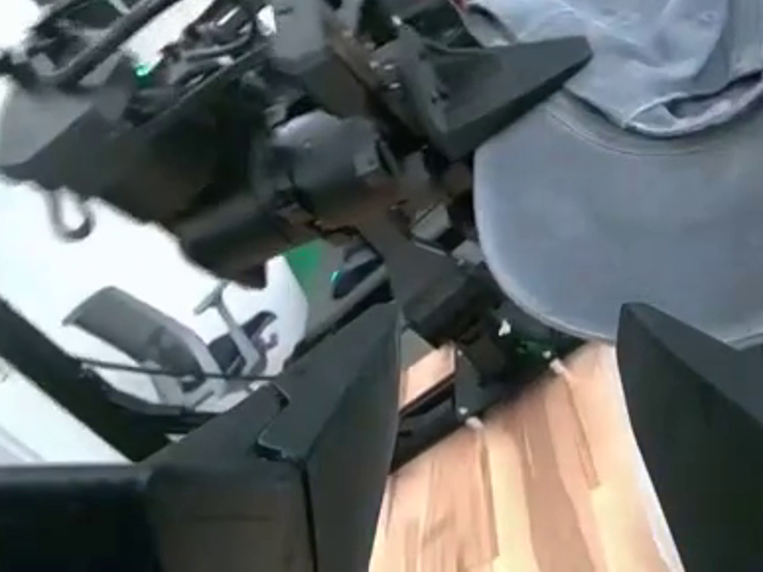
How big is the sideways gap from the hand to the dark grey hat, and which way (centimetres)? Roughly is fine.
right 7 centimetres
Along the approach axis only, how far from the fingertips to the dark grey hat (centimetres)? Roughly is fine.
12 centimetres
